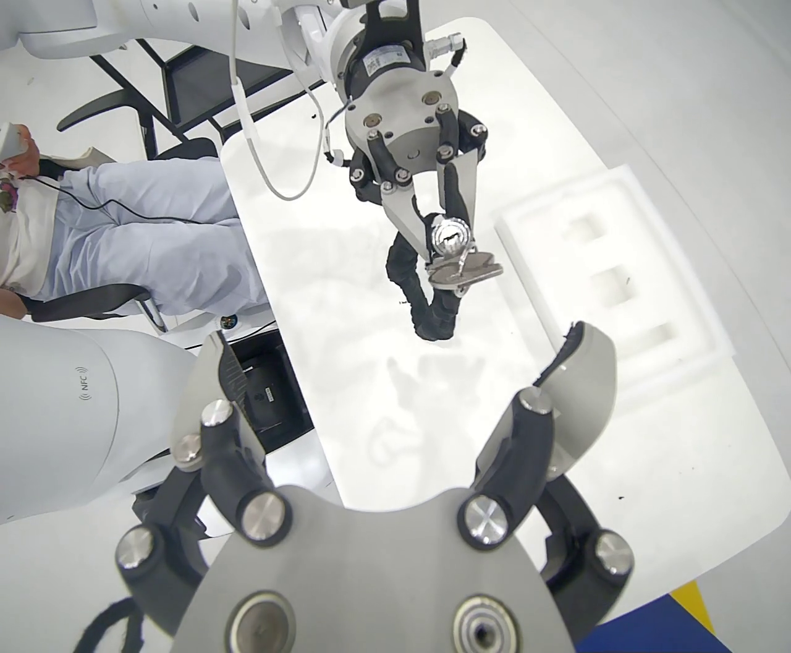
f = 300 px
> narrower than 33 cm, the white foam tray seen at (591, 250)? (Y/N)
Y.
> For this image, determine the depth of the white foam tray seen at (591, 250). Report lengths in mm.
410 mm.
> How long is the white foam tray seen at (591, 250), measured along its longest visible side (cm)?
31.1 cm.
